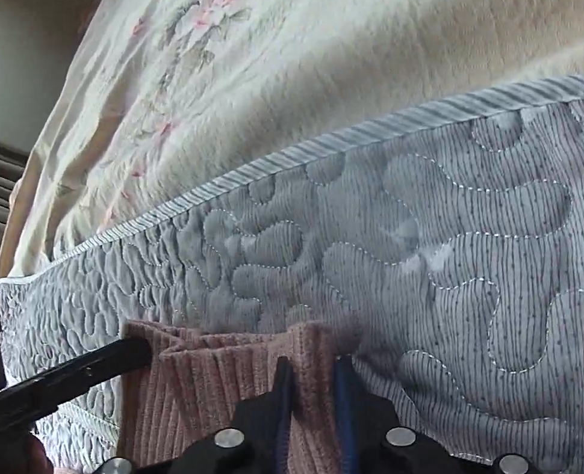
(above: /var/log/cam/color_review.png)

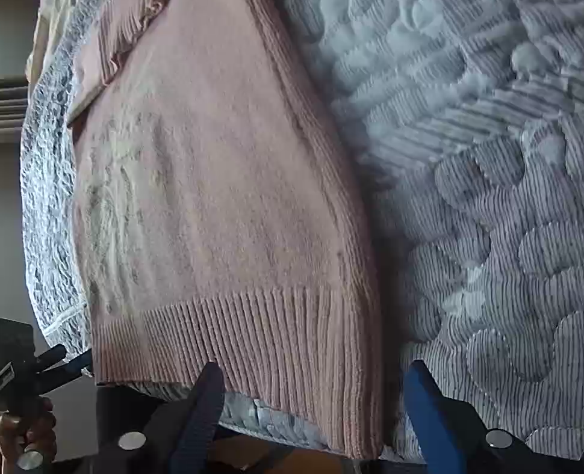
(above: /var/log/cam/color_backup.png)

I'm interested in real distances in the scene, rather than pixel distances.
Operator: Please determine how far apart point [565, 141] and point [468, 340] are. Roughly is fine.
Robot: 75 millimeters
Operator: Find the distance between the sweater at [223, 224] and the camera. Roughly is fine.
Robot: 219 millimeters
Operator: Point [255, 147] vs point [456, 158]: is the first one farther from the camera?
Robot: yes
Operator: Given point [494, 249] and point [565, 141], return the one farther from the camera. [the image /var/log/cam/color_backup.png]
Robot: point [494, 249]
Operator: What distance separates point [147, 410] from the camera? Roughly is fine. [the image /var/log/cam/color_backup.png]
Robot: 418 millimeters
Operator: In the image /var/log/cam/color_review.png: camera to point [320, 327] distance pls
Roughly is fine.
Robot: 125 millimeters
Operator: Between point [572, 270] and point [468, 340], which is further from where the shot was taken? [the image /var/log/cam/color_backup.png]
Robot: point [468, 340]
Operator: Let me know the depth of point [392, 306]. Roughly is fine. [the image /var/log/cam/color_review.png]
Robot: 112 millimeters
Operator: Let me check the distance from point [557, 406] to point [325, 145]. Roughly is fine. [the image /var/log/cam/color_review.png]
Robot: 121 millimeters
